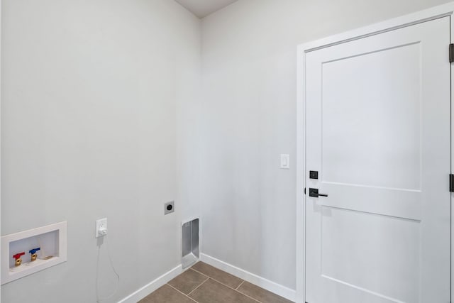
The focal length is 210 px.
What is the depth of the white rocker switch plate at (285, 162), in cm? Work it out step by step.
Edges: (285, 153), (285, 168)
Physical size ≈ 12.8 cm
Size in pixels = 168 - 153 = 15 px
Depth = focal length × physical size / size in pixels = 210 × 12.8 / 15 = 179.2 cm
